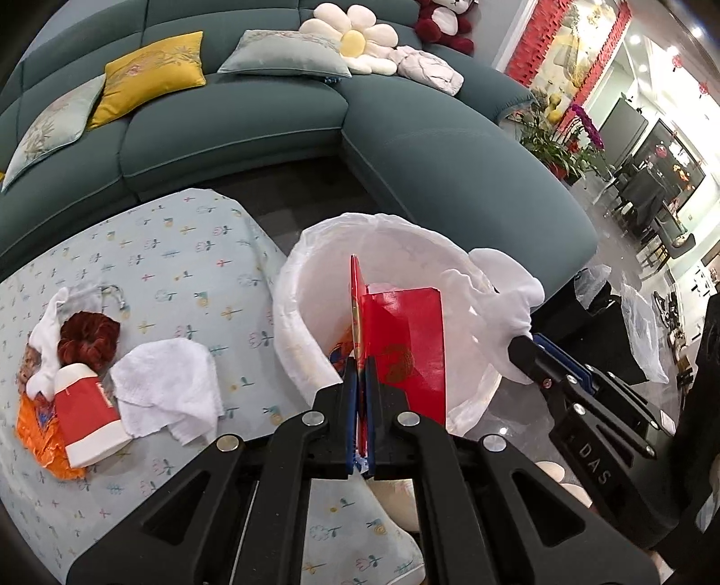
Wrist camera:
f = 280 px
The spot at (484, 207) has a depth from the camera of 52.2 cm.
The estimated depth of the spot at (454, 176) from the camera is 55.4 cm.
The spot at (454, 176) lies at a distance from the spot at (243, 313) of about 52.3 cm.
